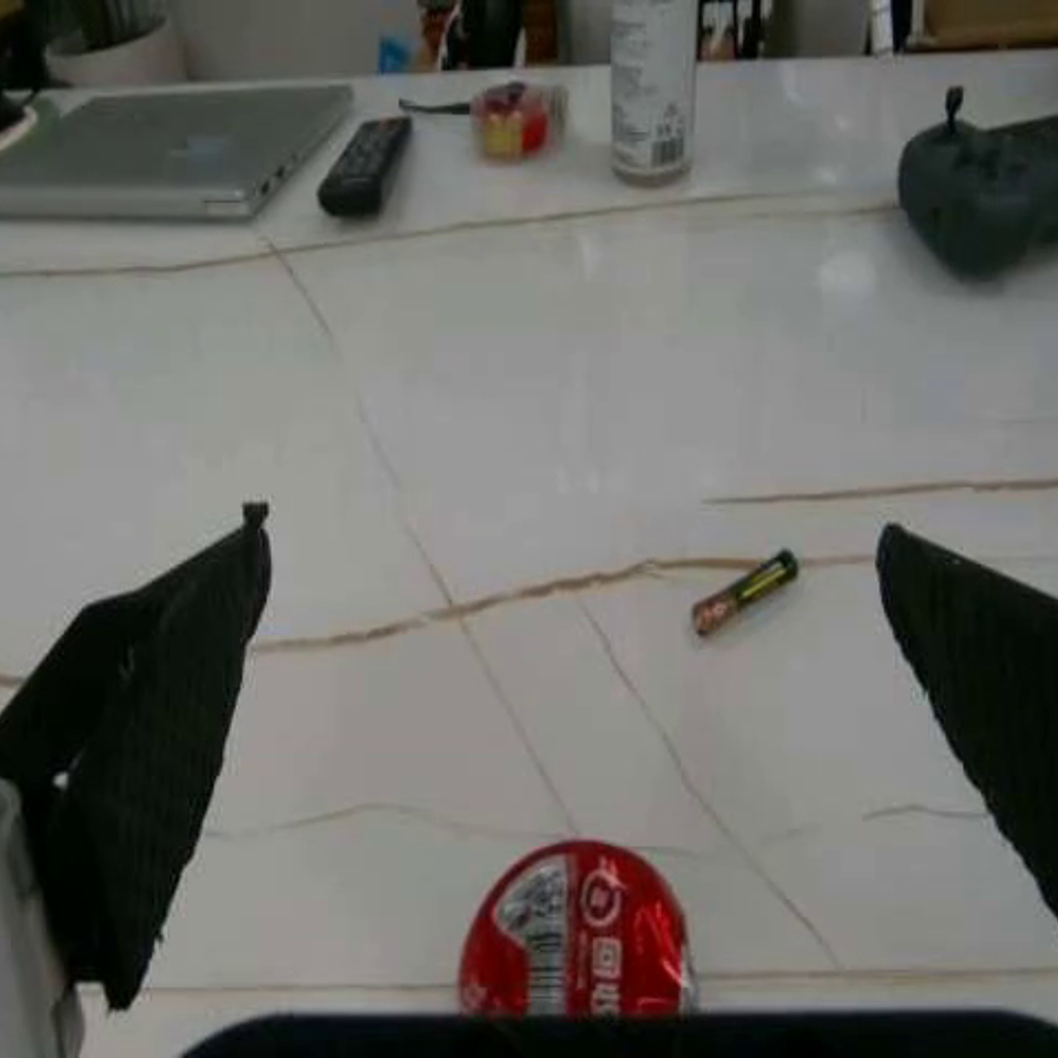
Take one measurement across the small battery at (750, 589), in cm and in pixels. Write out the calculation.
True size ≈ 4.4 cm
Endpoints: (693, 626), (796, 561)
Size in pixels = √((796 − 693)² + (626 − 561)²) = 122 px
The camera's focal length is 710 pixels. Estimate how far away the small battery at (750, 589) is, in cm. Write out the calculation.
Depth = focal length × true size ÷ size in pixels = 710 × 4.4 ÷ 122 = 25.6 cm
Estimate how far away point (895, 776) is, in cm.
21.6
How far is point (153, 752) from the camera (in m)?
0.08
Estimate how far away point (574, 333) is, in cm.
38.0
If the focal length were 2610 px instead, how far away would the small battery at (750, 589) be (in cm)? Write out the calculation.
Depth = focal length × true size ÷ size in pixels = 2610 × 4.4 ÷ 122 = 94.1 cm
